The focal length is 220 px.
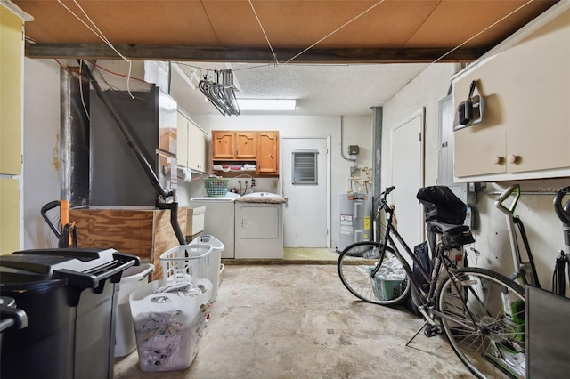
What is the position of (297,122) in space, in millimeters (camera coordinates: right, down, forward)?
(222, -1239, 4094)

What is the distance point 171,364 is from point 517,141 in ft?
7.64

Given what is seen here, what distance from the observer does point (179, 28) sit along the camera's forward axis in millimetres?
1344

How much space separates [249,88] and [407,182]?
2.46 m

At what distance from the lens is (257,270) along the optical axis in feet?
10.1

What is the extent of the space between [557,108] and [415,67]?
6.00ft

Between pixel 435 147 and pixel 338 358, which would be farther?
pixel 435 147

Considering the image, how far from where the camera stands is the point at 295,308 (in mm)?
2107

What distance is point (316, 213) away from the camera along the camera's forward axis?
4.10 metres

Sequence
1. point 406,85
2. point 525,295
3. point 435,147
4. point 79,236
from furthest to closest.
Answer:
point 406,85 > point 435,147 > point 79,236 > point 525,295

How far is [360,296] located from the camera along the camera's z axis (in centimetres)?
224

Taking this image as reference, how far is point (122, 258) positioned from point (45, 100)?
1653 mm

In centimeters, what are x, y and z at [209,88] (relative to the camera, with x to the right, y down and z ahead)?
(-78, -105, 230)

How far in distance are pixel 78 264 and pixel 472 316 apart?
7.00 feet

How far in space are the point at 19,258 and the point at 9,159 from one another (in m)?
0.52

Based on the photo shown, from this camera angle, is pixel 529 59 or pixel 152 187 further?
pixel 152 187

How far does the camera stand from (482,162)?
1363mm

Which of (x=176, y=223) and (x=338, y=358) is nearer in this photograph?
(x=338, y=358)

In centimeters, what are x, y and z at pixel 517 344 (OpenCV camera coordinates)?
(131, 88, 125)

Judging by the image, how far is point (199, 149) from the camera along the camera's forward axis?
3.50 metres

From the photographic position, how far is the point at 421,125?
259cm

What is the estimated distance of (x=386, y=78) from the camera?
2.75m

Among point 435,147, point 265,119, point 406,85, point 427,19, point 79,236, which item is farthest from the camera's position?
point 265,119
